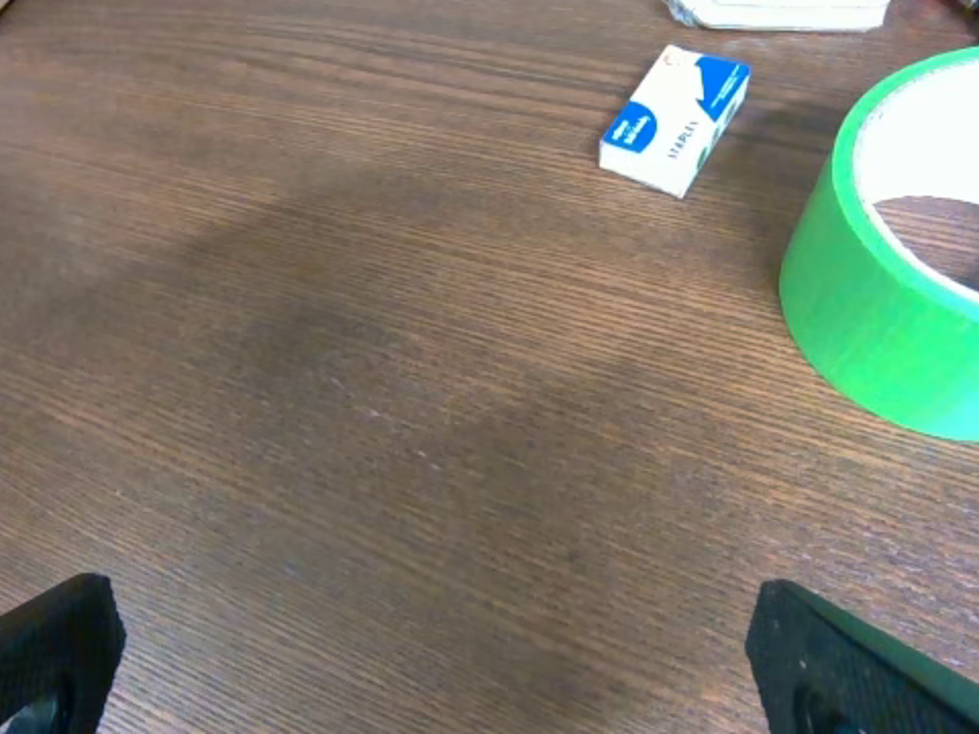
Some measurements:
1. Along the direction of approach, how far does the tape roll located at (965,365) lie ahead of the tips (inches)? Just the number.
2.6
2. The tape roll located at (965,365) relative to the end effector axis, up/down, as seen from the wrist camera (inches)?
0.3 up
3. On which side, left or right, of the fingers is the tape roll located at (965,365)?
right
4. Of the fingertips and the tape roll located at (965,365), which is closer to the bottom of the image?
the fingertips
